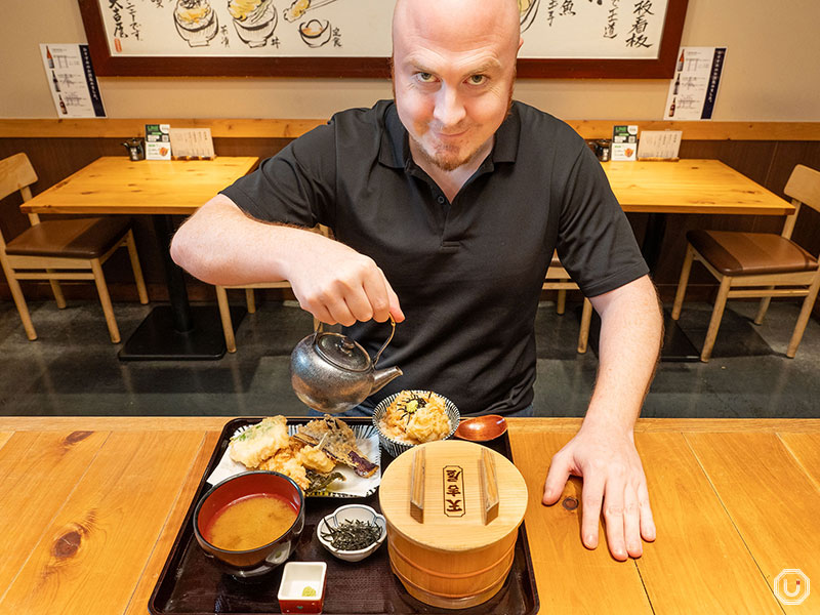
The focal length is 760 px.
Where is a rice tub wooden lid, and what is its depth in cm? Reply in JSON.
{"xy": [452, 496], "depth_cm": 73.6}
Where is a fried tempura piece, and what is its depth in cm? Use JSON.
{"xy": [336, 443], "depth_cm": 90.7}
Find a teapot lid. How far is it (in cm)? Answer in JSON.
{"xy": [342, 352], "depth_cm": 86.9}
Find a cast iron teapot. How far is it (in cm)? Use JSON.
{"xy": [336, 371], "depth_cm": 84.3}
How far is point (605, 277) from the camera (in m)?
1.103
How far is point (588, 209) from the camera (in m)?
1.127
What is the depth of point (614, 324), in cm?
106.1
